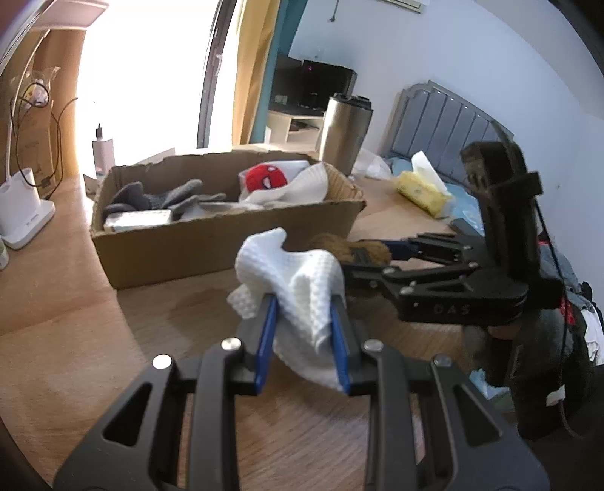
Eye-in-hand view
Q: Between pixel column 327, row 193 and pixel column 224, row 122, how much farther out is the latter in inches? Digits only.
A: 33.7
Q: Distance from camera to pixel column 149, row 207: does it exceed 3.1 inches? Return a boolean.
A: true
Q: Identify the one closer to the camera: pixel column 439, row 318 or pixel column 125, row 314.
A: pixel column 439, row 318
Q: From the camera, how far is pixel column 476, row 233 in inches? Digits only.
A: 15.5
